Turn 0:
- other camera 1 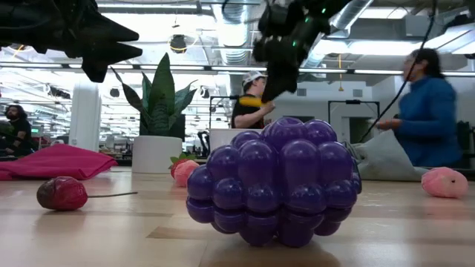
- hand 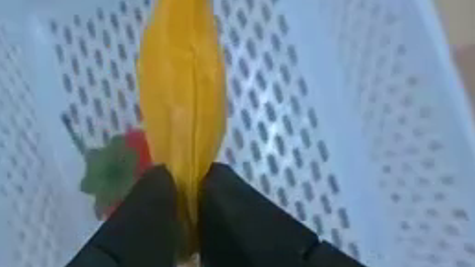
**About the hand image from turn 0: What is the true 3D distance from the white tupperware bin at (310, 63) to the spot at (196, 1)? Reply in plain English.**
The distance of the white tupperware bin at (310, 63) from the spot at (196, 1) is about 16.8 cm.

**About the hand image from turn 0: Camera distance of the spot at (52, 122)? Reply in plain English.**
Seen from the camera, the spot at (52, 122) lies at a depth of 25.8 cm.

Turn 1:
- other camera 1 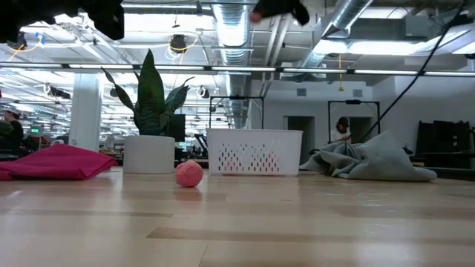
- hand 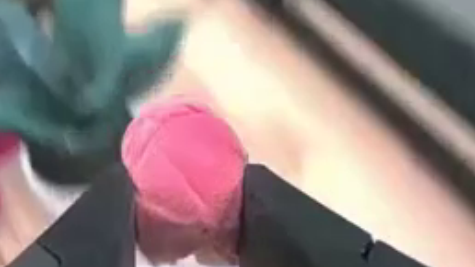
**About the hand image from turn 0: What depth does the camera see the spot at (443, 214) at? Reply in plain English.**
The depth of the spot at (443, 214) is 23.3 cm.

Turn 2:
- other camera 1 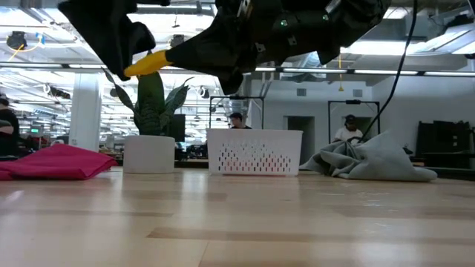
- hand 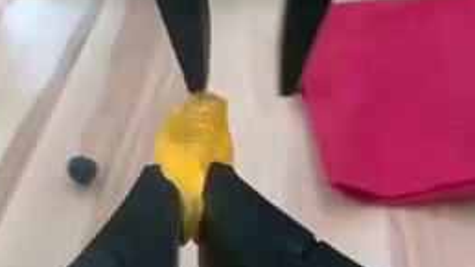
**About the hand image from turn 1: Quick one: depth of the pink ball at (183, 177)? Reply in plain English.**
The distance from the camera to the pink ball at (183, 177) comes out to 10.1 cm.

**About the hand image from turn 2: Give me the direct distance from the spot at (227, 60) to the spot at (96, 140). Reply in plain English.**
The straight-line distance between the spot at (227, 60) and the spot at (96, 140) is 9.8 cm.

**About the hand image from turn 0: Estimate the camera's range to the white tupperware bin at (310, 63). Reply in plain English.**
Measured from the camera, the white tupperware bin at (310, 63) is 27.4 cm away.

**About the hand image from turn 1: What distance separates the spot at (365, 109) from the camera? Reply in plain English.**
The spot at (365, 109) has a depth from the camera of 54.0 cm.

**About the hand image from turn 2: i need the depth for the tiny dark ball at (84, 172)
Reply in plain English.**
The tiny dark ball at (84, 172) lies at roughly 29.5 cm from the camera.

